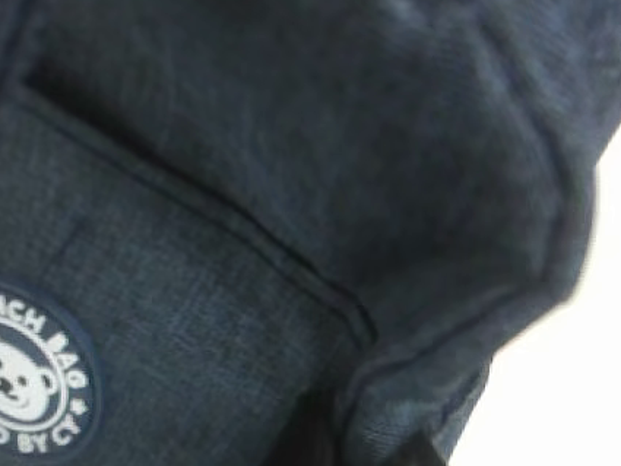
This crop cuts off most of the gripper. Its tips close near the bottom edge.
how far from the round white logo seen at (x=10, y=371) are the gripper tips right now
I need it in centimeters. 6.5
